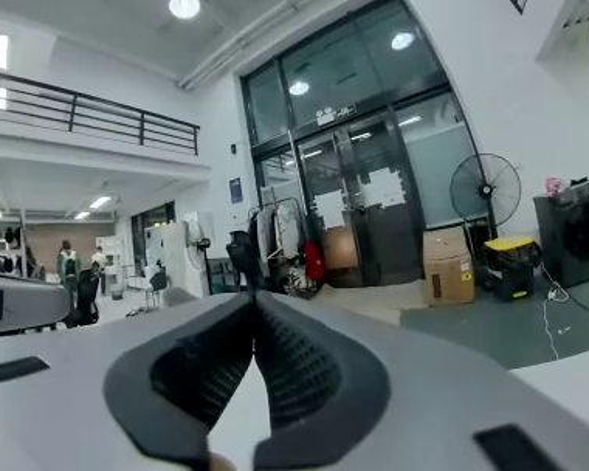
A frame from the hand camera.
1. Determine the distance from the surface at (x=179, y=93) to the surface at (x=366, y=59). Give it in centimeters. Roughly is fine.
436 centimeters
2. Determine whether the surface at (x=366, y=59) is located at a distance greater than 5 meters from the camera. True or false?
false
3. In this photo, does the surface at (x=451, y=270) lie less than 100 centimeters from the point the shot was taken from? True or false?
false
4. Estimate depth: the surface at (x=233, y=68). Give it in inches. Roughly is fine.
169 inches
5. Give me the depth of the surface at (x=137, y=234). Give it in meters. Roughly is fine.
6.63 meters
